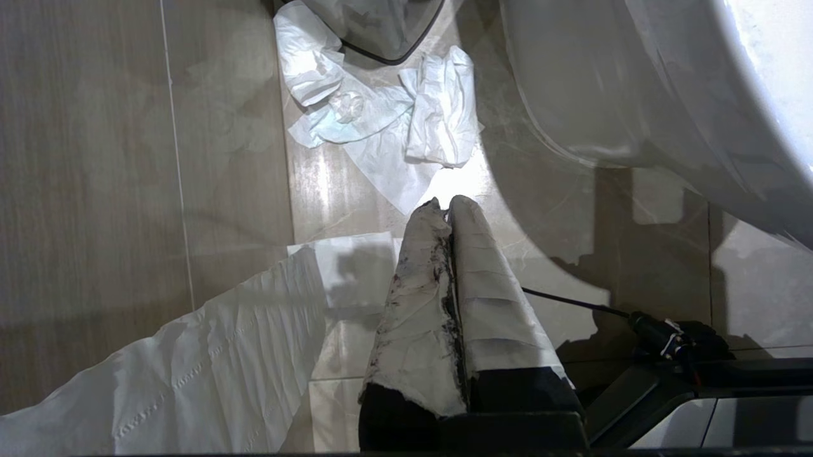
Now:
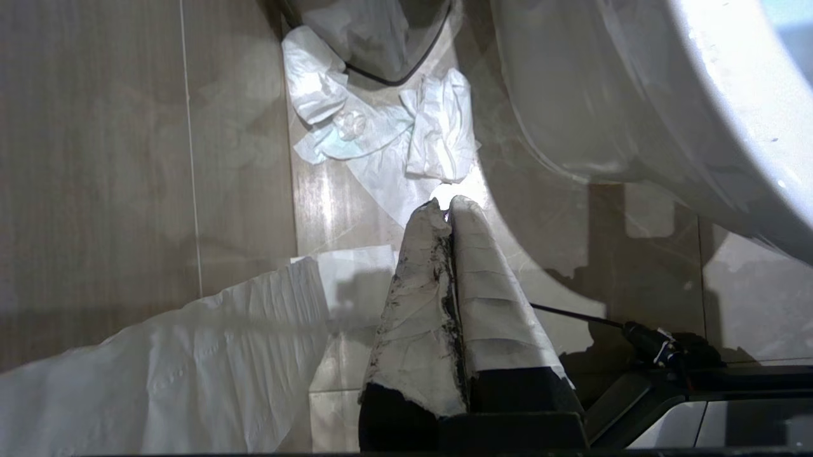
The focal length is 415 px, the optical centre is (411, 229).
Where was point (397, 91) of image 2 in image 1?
[396, 70]
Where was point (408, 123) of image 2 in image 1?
[407, 104]
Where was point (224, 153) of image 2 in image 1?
[213, 141]
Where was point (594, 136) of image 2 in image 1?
[604, 119]
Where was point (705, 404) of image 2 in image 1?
[714, 401]
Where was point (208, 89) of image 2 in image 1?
[193, 71]
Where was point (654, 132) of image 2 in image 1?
[676, 120]
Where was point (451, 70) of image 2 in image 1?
[453, 47]
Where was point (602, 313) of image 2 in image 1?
[606, 301]
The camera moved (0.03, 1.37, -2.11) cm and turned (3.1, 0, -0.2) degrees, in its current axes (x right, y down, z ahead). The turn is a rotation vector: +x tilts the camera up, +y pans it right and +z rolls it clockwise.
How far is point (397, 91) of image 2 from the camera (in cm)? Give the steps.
In image 1: (396, 70)
Lens distortion: small
Corrected for the turn = (396, 70) rotated by (-3.1, 0, 0.2) degrees = (397, 95)
Disparity in y = 95 - 91 = 4 px, too small to triangulate
Depth ≈ 66.0 cm
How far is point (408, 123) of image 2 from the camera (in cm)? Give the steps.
In image 1: (407, 104)
Lens distortion: small
Corrected for the turn = (407, 104) rotated by (-3.1, 0, 0.2) degrees = (407, 128)
Disparity in y = 128 - 123 = 5 px, too small to triangulate
Depth ≈ 64.6 cm
